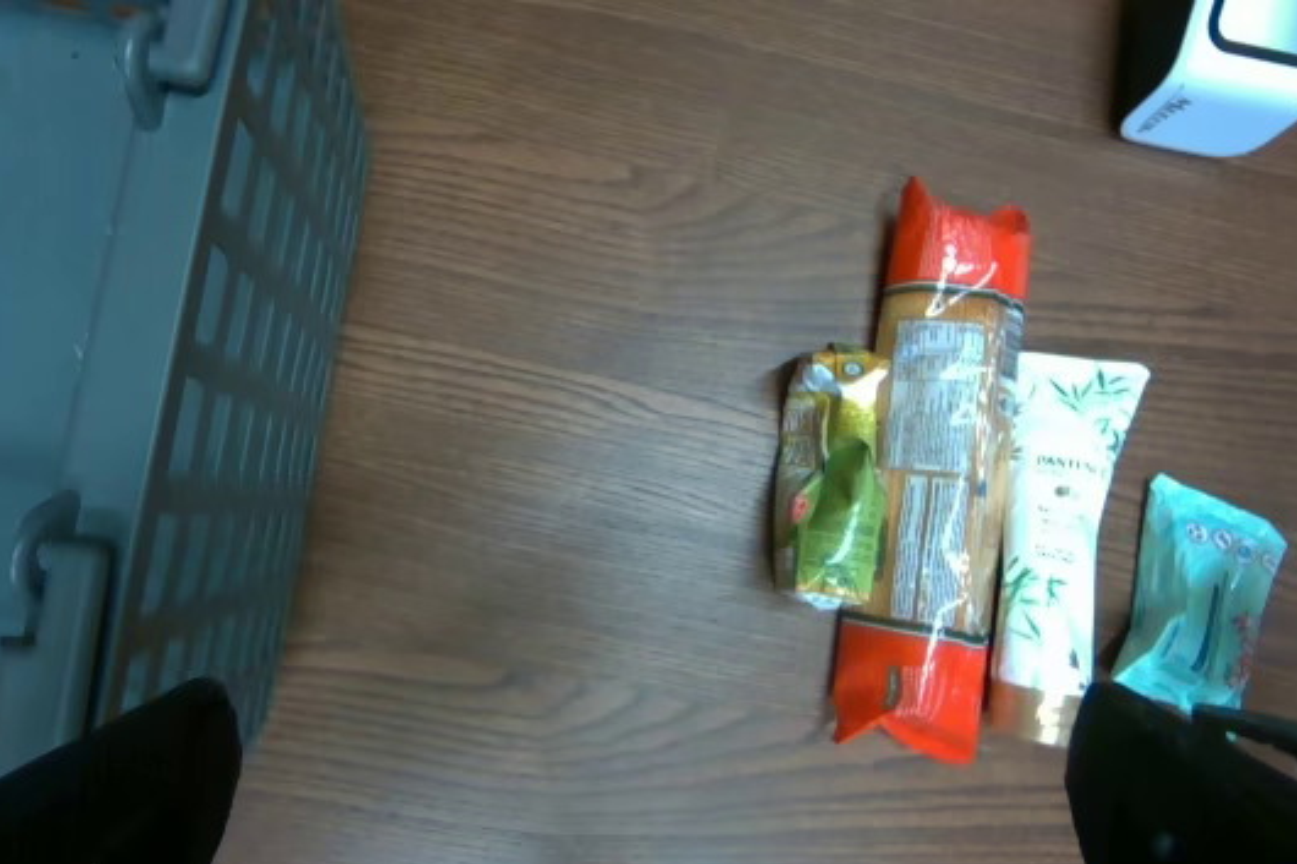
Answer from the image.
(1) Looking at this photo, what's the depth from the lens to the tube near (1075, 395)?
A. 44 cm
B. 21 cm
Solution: A. 44 cm
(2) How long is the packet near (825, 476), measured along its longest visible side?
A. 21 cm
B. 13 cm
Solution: B. 13 cm
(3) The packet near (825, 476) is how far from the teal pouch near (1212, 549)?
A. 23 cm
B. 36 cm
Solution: A. 23 cm
